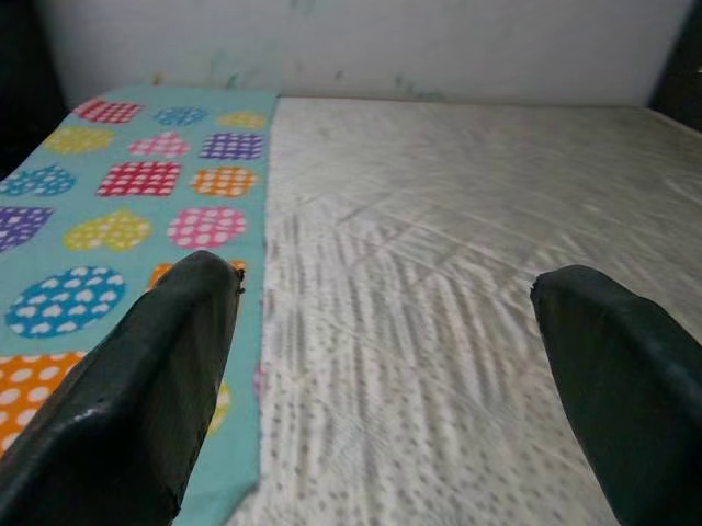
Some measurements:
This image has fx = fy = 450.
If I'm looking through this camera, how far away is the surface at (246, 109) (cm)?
Approximately 120.0 centimeters.
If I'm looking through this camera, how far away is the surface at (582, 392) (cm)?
Approximately 8.5 centimeters.
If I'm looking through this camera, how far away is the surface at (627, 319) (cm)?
Approximately 7.4 centimeters.
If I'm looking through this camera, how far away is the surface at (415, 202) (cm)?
Approximately 85.7 centimeters.
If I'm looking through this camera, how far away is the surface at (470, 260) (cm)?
Approximately 71.4 centimeters.
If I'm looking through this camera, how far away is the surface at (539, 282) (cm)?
Approximately 10.3 centimeters.
